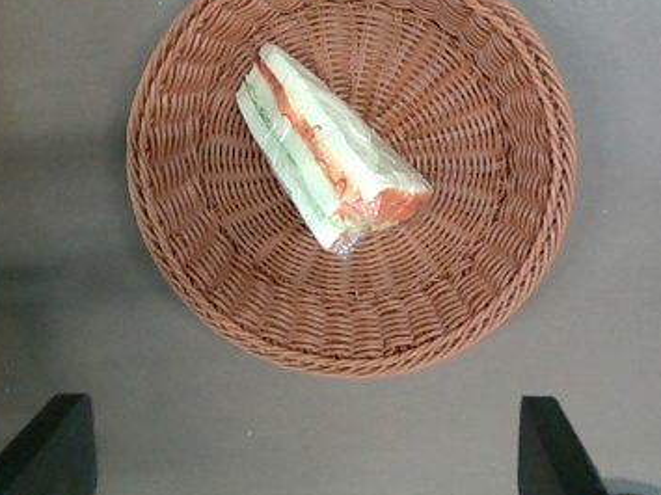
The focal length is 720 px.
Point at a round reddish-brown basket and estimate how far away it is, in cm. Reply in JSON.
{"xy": [449, 73], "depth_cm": 49.3}
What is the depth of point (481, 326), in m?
0.488
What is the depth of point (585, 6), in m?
0.495
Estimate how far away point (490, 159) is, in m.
0.508
